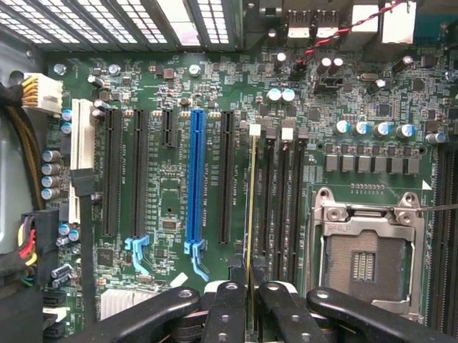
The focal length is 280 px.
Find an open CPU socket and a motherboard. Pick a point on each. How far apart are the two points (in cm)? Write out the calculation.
Open CPU socket: pixel (366, 257), depth ≈ 19.0 cm
Motherboard: pixel (178, 93), depth ≈ 19.9 cm
Difference in the image plane ≈ 17.2 cm
Depth difference = 19.9 - 19.0 = 0.9 cm
Distance = √(difference in the image plane² + depth difference²) = √(17.2² + 0.9²) = 17.2 cm
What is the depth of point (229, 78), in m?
0.196
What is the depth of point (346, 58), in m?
0.189
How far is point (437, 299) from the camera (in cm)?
18.6
